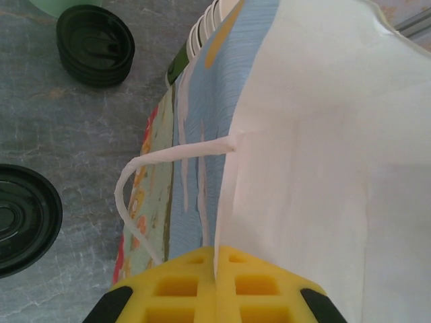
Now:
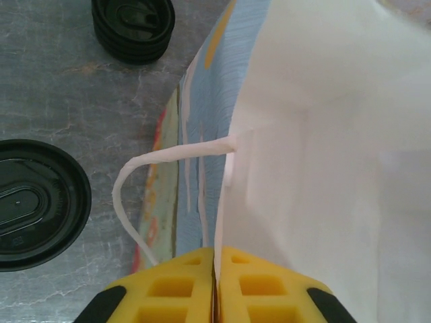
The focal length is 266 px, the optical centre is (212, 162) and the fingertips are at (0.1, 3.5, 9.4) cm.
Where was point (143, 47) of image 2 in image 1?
[106, 74]
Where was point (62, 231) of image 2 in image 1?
[36, 242]
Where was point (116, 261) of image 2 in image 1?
[88, 269]
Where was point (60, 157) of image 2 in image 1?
[32, 176]
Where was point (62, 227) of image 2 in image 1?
[36, 239]
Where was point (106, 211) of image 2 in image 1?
[77, 224]
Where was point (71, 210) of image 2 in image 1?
[44, 223]
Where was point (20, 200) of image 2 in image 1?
out of view
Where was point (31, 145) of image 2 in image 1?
[6, 168]
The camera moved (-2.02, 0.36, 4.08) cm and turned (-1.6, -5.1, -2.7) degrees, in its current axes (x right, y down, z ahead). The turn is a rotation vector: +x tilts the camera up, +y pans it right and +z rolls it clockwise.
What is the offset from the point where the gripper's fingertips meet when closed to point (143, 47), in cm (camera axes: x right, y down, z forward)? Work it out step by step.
Match in image 1: (106, 74)
Lens distortion: small
With the camera's turn undone = (106, 74) rotated by (1.6, 5.1, 2.7) degrees = (136, 64)
Disparity in y = 64 - 47 = 17 px
Pixels from centre = 64 - 162 = -98 px
Depth = (focal length × move down - pixels from centre × move ahead) / disparity = (266 × 0.36 - (-98) × 4.08) / 17 = (95.76 - (-399.84)) / 17 = 495.6 / 17 = 29.2 cm
Right of the camera = (x - centre x) × depth / focal length = (143 - 212) × 29.2 / 266 = -7.6 cm
Down from the camera = (y - centre y) × depth / focal length = (47 - 162) × 29.2 / 266 = -12.6 cm
Offset = (right, down, depth) - fingertips = (-7.6, -12.6, 29.2) - (0.1, 3.5, 9.4) = (-7.7, -16.1, 19.8) cm
Is that point where the fingertips would close? no
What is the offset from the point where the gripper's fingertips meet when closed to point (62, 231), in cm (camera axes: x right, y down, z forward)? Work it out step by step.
Match in image 1: (36, 242)
Lens distortion: small
With the camera's turn undone = (36, 242) rotated by (1.6, 5.1, 2.7) degrees = (66, 223)
Disparity in y = 223 - 231 = -8 px, too small to triangulate
Estimated depth ≈ 18.1 cm
Right of the camera = (x - centre x) × depth / focal length = (62 - 212) × 18.1 / 266 = -10.2 cm
Down from the camera = (y - centre y) × depth / focal length = (231 - 162) × 18.1 / 266 = 4.7 cm
Offset = (right, down, depth) - fingertips = (-10.2, 4.7, 18.1) - (0.1, 3.5, 9.4) = (-10.3, 1.2, 8.7) cm
Is that point where the fingertips would close? no
